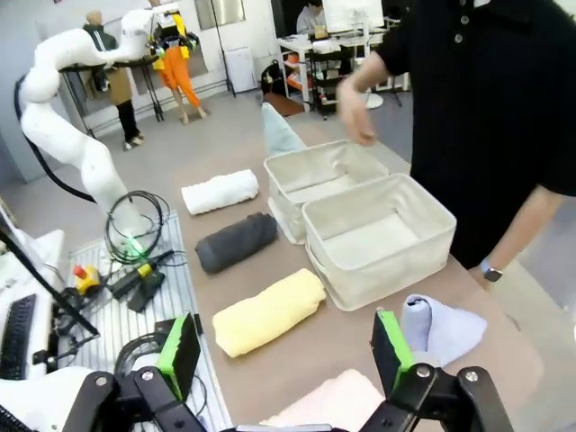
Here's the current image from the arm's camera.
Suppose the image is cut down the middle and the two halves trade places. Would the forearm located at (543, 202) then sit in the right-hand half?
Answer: No.
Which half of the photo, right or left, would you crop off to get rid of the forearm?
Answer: Right.
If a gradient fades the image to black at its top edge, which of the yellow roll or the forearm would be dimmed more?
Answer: The forearm.
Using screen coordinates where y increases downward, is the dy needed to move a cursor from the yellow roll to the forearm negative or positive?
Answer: Negative.
